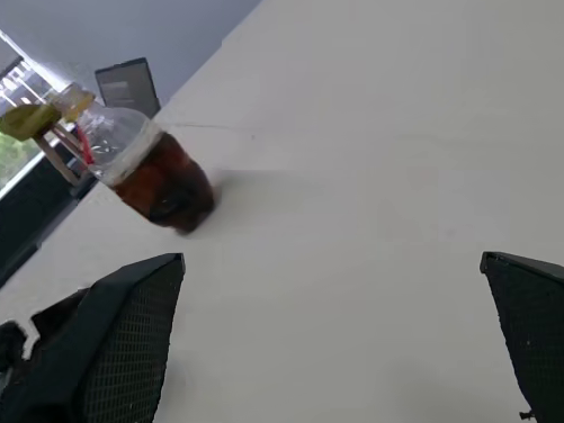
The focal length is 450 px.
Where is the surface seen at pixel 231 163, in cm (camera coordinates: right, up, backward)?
(-5.0, 4.7, -44.5)

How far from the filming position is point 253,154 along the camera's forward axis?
43.0 cm

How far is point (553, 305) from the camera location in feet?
0.244

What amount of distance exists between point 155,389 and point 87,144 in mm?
316

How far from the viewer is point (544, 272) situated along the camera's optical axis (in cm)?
7.9

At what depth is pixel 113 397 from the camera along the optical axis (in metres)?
0.064

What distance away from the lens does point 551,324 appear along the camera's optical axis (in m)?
0.075

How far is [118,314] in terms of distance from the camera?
0.223ft

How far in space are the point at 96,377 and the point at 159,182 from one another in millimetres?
333

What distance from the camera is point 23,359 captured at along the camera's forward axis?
274 millimetres

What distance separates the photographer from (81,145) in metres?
0.371

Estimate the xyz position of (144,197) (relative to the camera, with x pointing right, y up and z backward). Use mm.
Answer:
(-117, 12, -379)

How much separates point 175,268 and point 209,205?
0.318 meters

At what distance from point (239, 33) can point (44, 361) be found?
77.8 centimetres

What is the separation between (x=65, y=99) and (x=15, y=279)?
38.7 centimetres

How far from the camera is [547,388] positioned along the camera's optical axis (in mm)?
75

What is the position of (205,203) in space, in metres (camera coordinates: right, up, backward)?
(-0.070, 0.007, -0.408)
